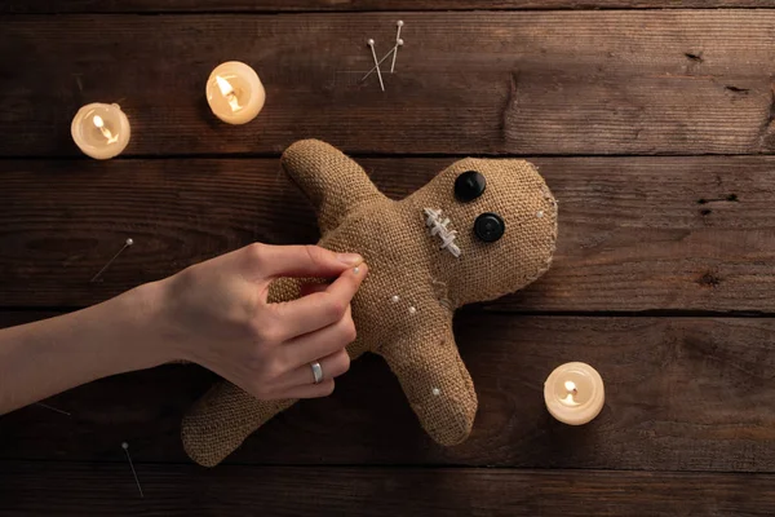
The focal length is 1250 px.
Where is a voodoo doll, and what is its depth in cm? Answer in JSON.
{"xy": [404, 279], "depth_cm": 74.7}
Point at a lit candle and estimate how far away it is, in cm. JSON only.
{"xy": [574, 393], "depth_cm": 79.0}
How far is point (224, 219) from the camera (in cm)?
83.2
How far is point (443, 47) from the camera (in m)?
0.84
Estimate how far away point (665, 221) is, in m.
0.82
